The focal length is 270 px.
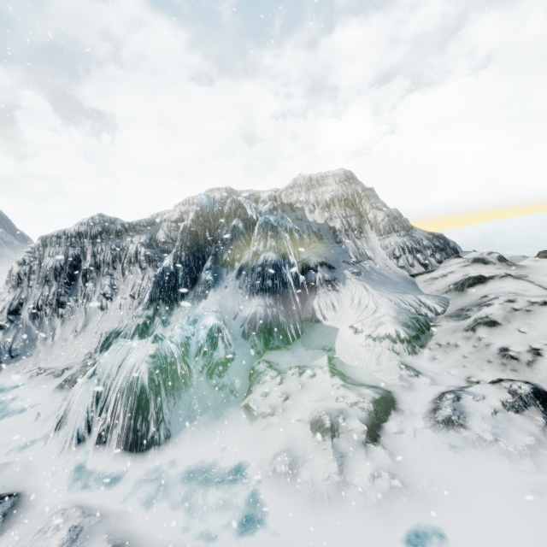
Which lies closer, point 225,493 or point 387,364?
point 225,493

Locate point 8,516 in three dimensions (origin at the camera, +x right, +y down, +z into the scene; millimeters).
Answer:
(-3893, 3567, 4012)

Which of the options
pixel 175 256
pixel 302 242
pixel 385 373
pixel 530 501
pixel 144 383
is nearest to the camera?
pixel 530 501

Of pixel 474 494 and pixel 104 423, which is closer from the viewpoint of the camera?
pixel 474 494

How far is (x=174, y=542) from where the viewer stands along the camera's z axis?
352 cm

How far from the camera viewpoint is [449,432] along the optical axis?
431 centimetres

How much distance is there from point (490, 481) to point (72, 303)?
45.6 ft

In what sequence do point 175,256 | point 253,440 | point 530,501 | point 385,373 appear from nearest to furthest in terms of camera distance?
1. point 530,501
2. point 253,440
3. point 385,373
4. point 175,256

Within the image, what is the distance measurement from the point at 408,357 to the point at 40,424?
8.65 m

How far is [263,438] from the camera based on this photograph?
190 inches

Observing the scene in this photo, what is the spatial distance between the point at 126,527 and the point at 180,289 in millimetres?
6732

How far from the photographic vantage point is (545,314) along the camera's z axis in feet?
19.0

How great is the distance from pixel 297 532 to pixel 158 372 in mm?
3574

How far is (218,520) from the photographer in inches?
151

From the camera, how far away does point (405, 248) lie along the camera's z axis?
11.1 metres

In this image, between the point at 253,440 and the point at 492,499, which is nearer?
the point at 492,499

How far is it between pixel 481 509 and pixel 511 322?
4142 mm

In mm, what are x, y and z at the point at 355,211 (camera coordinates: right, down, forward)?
(3760, -2825, 12469)

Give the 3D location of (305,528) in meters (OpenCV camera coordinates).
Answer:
(0.41, 3.27, 3.51)

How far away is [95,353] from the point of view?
8523 millimetres

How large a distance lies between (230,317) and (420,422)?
538 cm

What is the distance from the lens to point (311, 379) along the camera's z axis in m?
5.93

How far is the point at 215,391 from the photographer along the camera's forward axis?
6.02 metres
